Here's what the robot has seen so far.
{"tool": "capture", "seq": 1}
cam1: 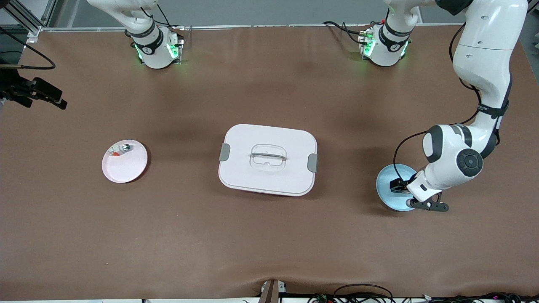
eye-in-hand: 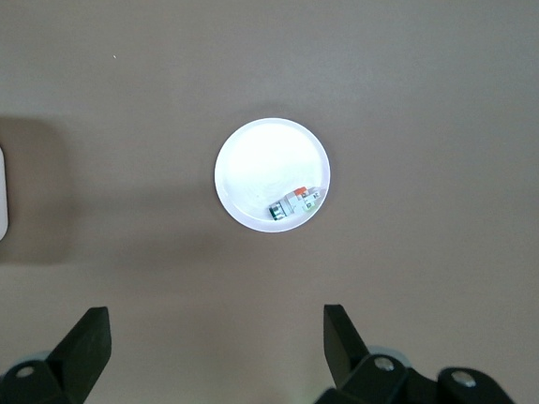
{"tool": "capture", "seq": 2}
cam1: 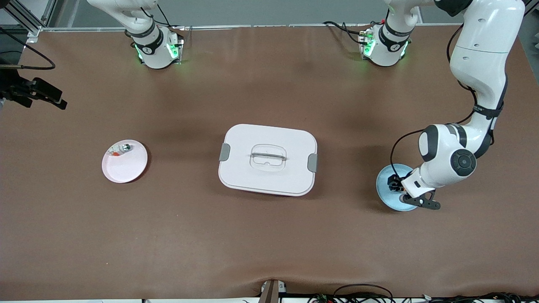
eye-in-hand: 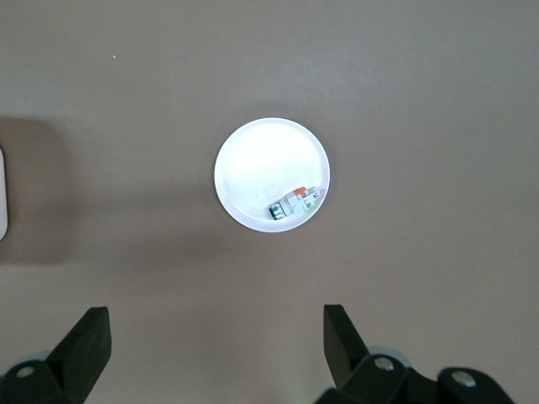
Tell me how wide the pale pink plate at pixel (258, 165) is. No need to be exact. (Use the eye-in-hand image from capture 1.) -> About 18 centimeters, judging by the image.
